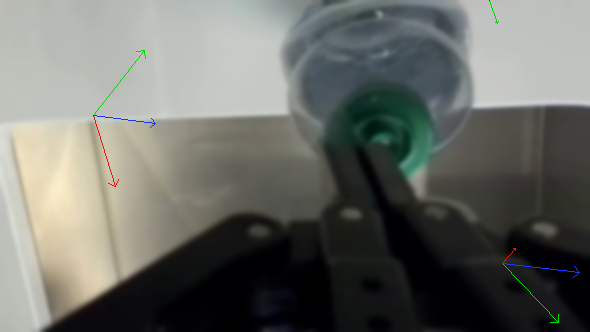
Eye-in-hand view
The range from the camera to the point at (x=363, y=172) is 15.2 centimeters.
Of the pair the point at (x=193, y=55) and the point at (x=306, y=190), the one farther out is the point at (x=306, y=190).
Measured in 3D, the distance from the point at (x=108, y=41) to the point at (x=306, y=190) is 28.5 centimeters.
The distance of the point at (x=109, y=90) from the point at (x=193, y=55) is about 6.7 centimeters.
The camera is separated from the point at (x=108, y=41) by 42.5 centimeters.
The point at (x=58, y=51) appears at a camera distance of 43.1 centimeters.
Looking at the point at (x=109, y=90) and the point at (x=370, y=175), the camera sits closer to the point at (x=370, y=175).
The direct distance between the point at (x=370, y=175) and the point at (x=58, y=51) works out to 34.2 centimeters.
